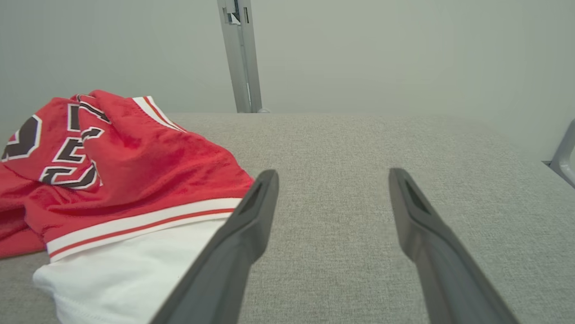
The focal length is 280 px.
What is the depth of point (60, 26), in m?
0.606
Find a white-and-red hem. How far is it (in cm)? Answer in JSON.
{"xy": [114, 231], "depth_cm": 21.4}
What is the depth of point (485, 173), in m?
0.337
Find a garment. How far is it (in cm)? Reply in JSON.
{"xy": [111, 190], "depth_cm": 21.7}
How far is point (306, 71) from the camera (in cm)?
70.2
